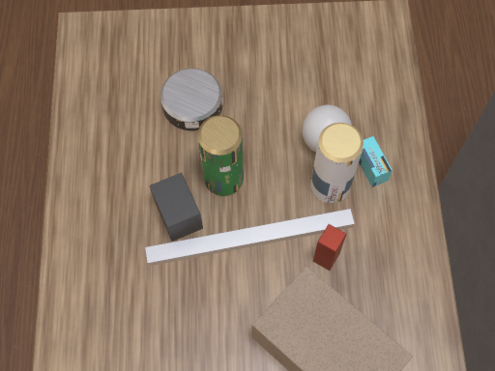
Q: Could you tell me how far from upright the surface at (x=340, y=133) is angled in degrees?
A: 90 degrees
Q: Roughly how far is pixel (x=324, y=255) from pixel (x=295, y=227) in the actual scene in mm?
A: 66mm
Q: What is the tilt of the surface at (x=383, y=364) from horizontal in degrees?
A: 0 degrees
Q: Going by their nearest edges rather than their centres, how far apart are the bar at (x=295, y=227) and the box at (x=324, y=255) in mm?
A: 15mm
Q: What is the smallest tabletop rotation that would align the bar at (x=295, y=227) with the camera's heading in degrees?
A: 80 degrees
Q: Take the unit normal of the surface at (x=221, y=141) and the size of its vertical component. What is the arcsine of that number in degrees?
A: 90 degrees
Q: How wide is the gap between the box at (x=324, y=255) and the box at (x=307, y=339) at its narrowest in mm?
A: 30mm
